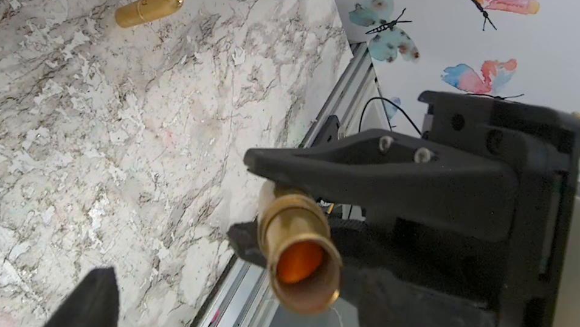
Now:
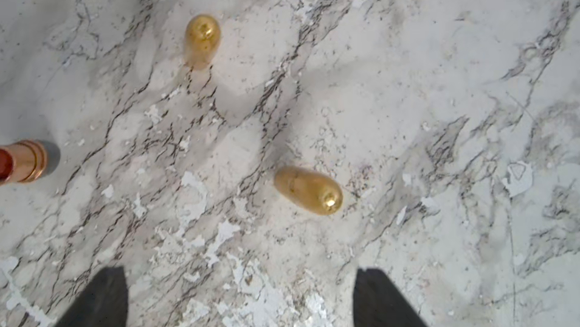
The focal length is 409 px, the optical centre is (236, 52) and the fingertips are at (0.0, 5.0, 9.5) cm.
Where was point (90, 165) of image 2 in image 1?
out of view
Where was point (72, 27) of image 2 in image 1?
out of view
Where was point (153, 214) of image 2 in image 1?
[26, 10]
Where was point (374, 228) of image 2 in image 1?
[169, 62]
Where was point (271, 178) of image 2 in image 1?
[113, 12]
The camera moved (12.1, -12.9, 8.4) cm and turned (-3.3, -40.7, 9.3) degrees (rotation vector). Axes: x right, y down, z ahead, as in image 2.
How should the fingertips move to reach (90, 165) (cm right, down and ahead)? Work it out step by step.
Same point in image 1: out of view, so can't triangulate
Depth: about 23.9 cm
Right of the camera: about -8.5 cm
Down from the camera: about 6.2 cm
Offset = (right, down, depth) - fingertips = (-8.5, 6.2, 23.9) - (0.0, 5.0, 9.5) = (-8.5, 1.2, 14.4) cm
Between the fingers? no
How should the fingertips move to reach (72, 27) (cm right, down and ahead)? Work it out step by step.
Same point in image 1: out of view, so can't triangulate
Depth: about 25.0 cm
Right of the camera = (x - centre x) * depth / focal length = (72 - 236) * 25.0 / 409 = -10.0 cm
Down from the camera = (y - centre y) * depth / focal length = (27 - 52) * 25.0 / 409 = -1.5 cm
Offset = (right, down, depth) - fingertips = (-10.0, -1.5, 25.0) - (0.0, 5.0, 9.5) = (-10.0, -6.5, 15.5) cm
Between the fingers? no
